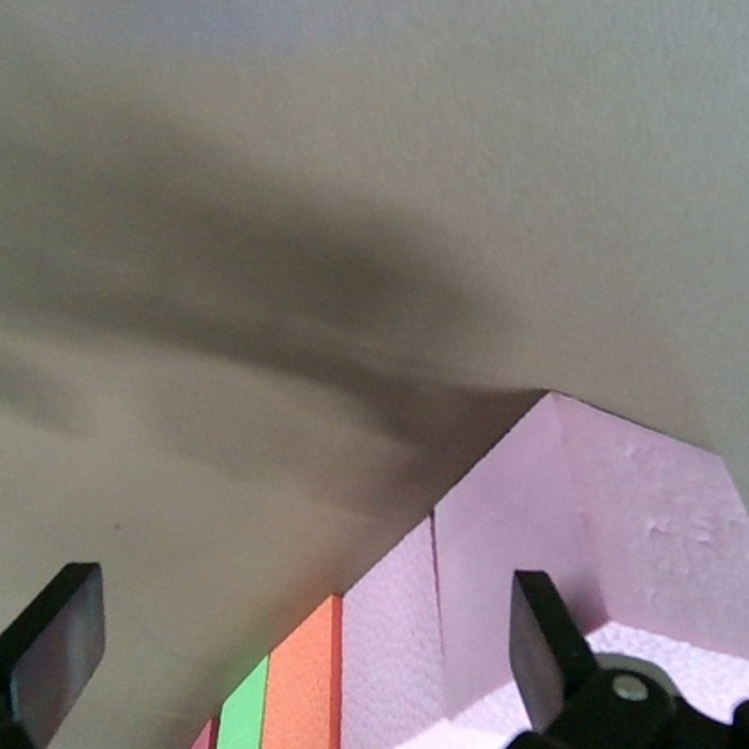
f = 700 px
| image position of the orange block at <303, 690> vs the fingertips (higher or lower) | lower |
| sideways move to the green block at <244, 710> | 3 centimeters left |
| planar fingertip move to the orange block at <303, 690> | 1 centimeter left; 7 centimeters down |
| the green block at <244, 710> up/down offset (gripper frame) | 10 centimeters down |
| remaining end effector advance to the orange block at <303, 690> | 7 centimeters |
